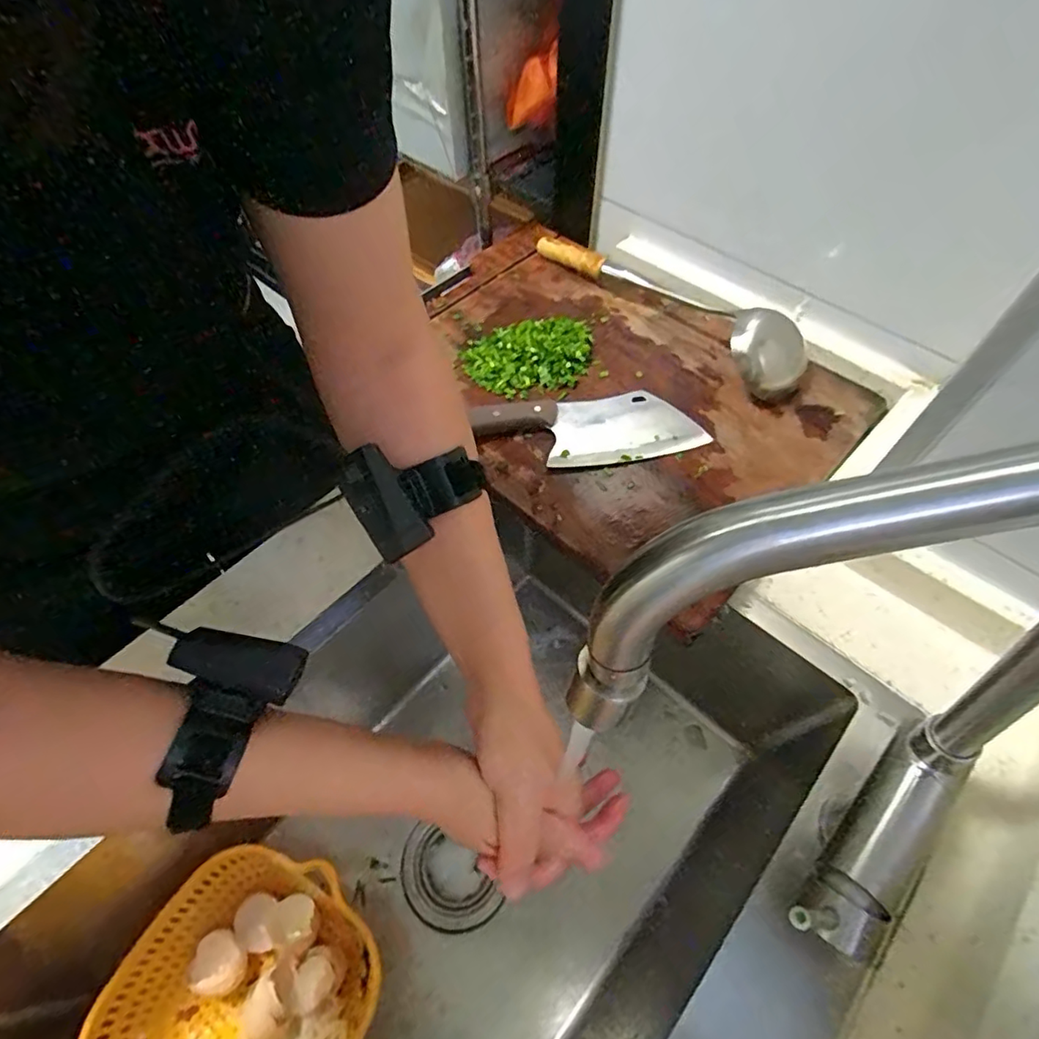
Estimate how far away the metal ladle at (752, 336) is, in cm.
62.7
